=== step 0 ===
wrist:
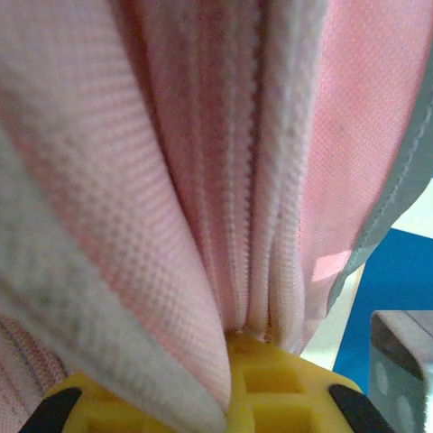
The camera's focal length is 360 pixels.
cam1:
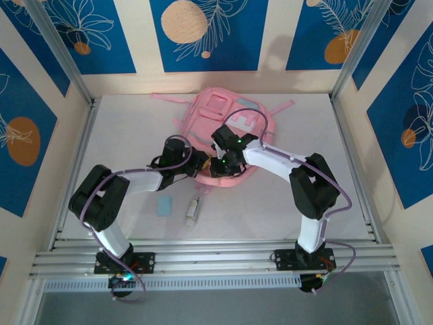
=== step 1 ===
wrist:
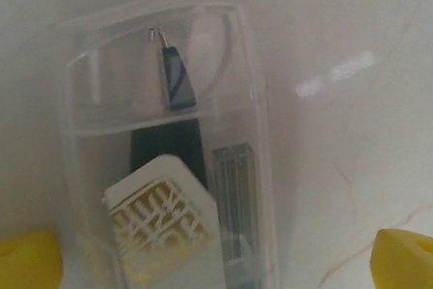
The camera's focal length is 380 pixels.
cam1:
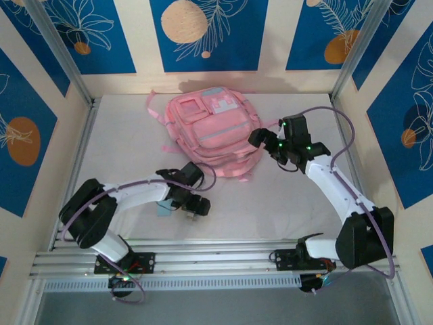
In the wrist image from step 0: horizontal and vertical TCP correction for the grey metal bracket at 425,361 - 2 inches right, 0 inches down.
